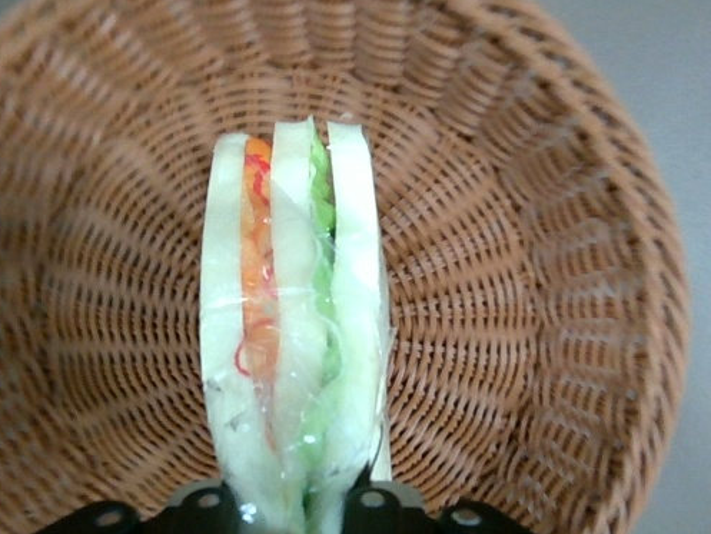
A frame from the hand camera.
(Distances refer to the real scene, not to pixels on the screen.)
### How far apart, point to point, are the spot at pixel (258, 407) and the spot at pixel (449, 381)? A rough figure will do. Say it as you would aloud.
five inches

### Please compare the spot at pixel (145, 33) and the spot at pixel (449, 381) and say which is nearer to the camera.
the spot at pixel (145, 33)

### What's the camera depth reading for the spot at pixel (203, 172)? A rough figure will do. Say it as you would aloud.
nine inches

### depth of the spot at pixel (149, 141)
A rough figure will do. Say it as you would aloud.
nine inches

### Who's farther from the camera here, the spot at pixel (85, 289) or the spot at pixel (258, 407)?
the spot at pixel (85, 289)

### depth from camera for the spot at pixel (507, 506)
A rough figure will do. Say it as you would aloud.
nine inches

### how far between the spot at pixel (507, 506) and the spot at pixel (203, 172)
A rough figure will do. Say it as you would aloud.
seven inches

